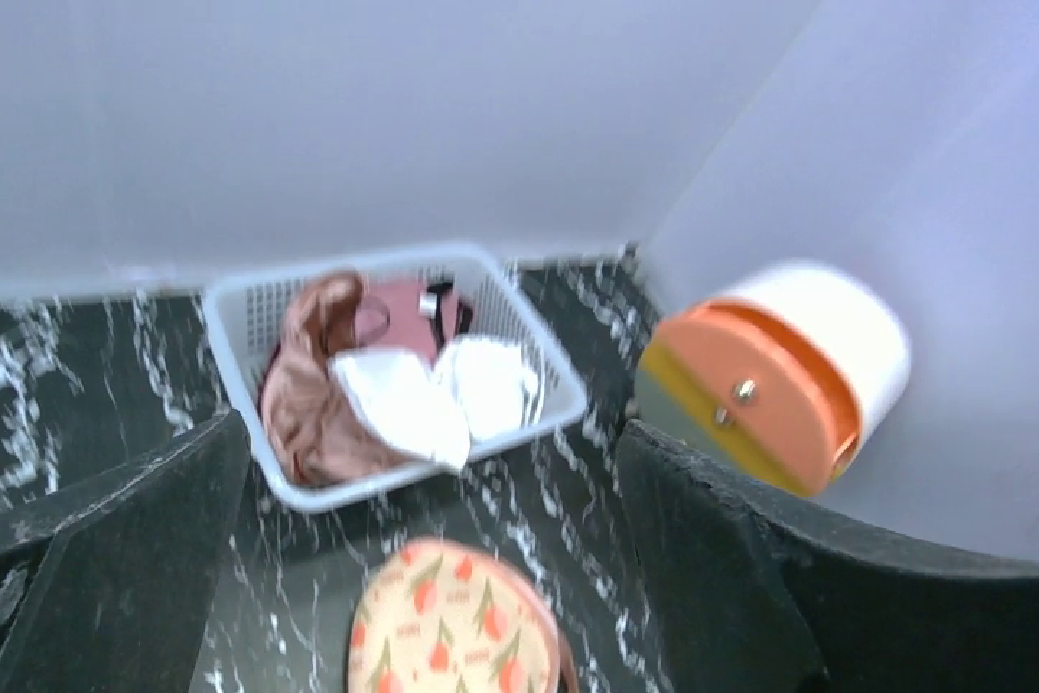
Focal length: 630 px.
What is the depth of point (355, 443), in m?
0.581
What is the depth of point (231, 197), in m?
0.693
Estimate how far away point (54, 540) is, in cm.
7.5
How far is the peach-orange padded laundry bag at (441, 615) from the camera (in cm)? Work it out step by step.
Actual size ≈ 18.0 cm
Edges: (355, 615), (551, 615)
Size in pixels = 551 - 355 = 196 px
Distance from the camera = focal length · actual size / size in pixels = 630 · 18.0 / 196 = 57.9 cm
